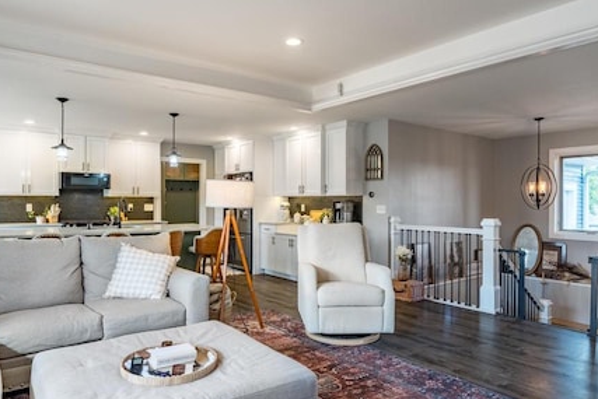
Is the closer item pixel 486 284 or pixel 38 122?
pixel 486 284

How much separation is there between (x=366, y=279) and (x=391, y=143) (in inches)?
99.2

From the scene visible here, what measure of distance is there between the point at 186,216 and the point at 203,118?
312cm

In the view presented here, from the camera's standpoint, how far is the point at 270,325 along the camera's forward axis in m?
4.35

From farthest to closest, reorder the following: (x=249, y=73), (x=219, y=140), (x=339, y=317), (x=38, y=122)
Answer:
(x=219, y=140)
(x=38, y=122)
(x=249, y=73)
(x=339, y=317)

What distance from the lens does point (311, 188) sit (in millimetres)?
6545

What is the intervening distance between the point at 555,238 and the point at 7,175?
8.68 m

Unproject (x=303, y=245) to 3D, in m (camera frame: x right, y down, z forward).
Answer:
(0.03, 0.46, 4.33)

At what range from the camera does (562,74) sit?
416cm

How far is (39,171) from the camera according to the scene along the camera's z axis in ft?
21.9

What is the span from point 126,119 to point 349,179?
3177mm

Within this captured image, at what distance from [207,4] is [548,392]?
3.44 meters

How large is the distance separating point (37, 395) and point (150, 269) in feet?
5.11

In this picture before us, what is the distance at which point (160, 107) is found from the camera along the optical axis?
5200mm

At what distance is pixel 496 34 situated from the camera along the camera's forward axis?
3.62m

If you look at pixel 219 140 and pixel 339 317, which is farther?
pixel 219 140

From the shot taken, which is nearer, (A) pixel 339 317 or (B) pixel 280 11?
(B) pixel 280 11

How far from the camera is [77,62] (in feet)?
12.0

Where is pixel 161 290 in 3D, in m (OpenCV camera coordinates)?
(-1.09, 0.72, 3.40)

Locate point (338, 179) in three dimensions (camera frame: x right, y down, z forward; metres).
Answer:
(0.53, -0.26, 6.24)

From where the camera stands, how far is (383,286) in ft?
12.8

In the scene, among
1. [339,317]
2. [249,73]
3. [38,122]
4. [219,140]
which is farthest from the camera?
[219,140]

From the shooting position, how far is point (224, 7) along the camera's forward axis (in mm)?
3146
